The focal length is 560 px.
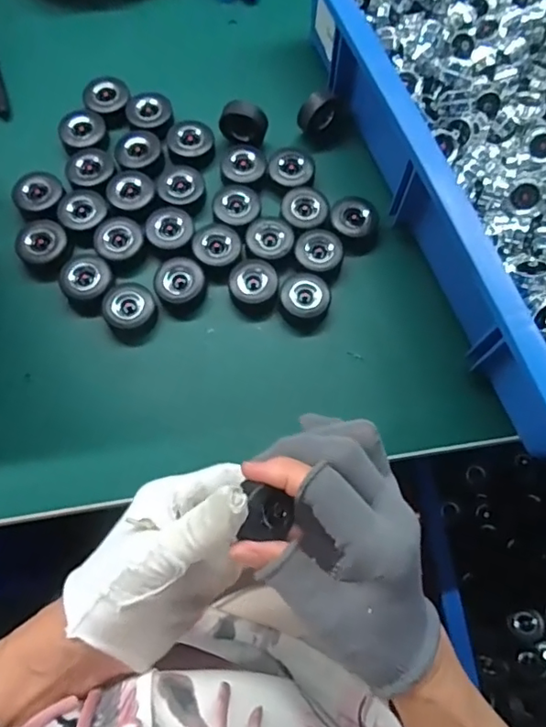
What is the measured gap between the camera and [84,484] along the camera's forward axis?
0.38 meters

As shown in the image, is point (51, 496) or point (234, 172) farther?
point (234, 172)

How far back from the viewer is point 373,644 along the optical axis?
0.28m

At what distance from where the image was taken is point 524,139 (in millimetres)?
396

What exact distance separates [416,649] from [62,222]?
37.1 cm

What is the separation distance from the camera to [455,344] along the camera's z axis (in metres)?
0.41

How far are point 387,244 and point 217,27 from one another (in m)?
0.27

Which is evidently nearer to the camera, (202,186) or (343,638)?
(343,638)

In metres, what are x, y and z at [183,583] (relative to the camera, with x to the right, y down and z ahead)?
(-0.052, 0.129, 0.325)

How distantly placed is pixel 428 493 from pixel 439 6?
418 mm

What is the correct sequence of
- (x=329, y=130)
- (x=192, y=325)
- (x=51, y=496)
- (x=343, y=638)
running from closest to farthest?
(x=343, y=638) → (x=51, y=496) → (x=192, y=325) → (x=329, y=130)

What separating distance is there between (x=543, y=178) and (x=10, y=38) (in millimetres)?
454

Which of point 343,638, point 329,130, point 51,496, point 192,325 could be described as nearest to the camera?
point 343,638

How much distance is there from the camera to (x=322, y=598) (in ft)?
0.93

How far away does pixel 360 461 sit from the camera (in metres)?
0.30

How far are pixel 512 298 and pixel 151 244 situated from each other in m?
0.25

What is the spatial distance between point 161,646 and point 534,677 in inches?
17.18

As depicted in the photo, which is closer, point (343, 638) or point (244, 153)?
point (343, 638)

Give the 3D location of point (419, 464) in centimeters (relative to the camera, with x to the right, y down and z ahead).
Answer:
(14.5, 10.0, 55.0)

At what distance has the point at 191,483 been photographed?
1.079ft

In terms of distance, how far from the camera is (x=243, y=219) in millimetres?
426

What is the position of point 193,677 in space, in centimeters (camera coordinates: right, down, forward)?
(-4.6, 18.2, 32.1)

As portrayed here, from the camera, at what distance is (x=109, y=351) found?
40.7 centimetres
